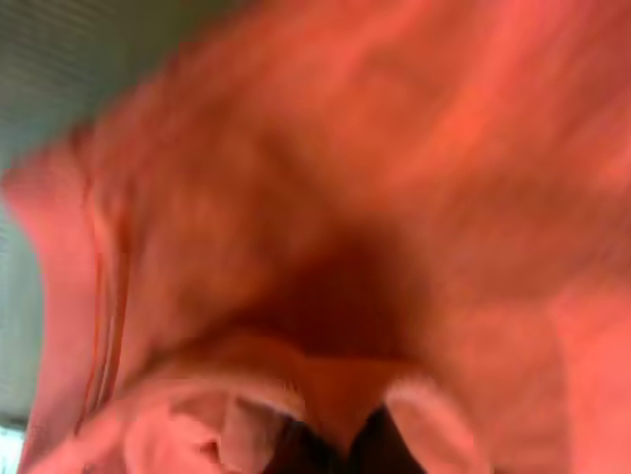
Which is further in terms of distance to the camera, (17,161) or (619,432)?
(619,432)

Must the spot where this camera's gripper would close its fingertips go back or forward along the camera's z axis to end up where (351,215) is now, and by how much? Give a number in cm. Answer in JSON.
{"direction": "forward", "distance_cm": 3.0}

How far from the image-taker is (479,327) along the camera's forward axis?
136 mm

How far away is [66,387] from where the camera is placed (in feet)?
0.459

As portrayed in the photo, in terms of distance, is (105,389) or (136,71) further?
(105,389)

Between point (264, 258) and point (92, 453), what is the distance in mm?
87

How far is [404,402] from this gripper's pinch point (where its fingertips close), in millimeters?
53

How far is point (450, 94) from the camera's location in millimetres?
113

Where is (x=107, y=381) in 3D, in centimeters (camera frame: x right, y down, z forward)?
(-6.4, 4.5, 13.7)

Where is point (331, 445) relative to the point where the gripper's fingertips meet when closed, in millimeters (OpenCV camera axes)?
(-4, -3, -31)

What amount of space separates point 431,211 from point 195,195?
68 millimetres

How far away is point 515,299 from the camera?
13.4 cm

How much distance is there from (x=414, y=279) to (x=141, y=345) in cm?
8.6

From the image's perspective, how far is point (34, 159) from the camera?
0.116 m

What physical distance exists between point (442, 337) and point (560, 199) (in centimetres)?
5.7

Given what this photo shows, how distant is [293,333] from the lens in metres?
0.135

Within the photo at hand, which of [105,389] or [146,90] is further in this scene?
[105,389]

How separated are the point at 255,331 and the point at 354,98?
0.075 metres

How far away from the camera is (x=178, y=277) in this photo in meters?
0.128

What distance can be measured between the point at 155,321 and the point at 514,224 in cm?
11.2

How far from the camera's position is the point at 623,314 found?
135 mm

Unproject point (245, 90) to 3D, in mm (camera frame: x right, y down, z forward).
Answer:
(-18, -38, 112)

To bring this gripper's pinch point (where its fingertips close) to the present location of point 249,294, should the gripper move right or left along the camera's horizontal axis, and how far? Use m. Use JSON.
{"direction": "left", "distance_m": 0.026}

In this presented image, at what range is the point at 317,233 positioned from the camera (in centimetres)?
12.7

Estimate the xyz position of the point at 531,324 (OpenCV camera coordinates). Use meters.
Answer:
(0.072, 0.029, 0.136)
